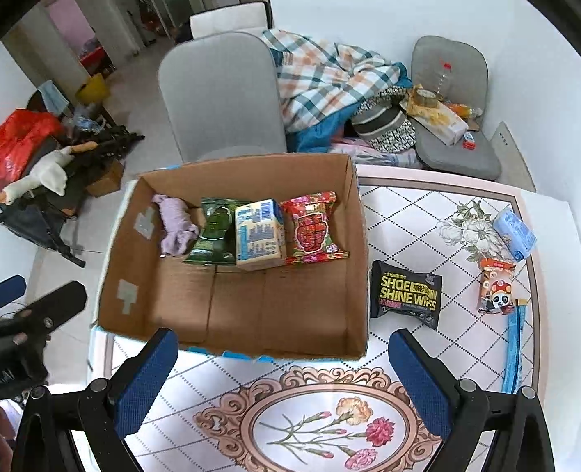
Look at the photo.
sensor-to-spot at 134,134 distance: 1.555 m
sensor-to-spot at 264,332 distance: 0.323 m
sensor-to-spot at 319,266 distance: 0.355 m
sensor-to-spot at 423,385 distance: 0.070 m
